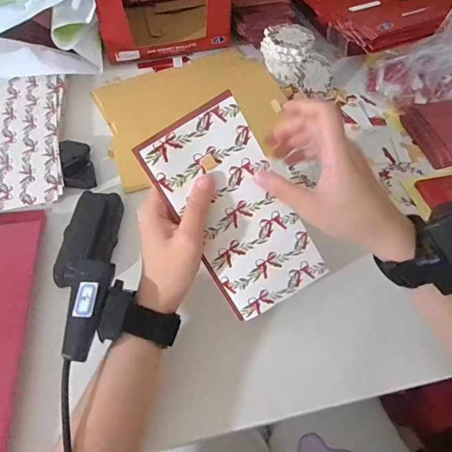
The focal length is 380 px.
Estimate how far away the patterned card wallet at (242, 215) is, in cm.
31.8
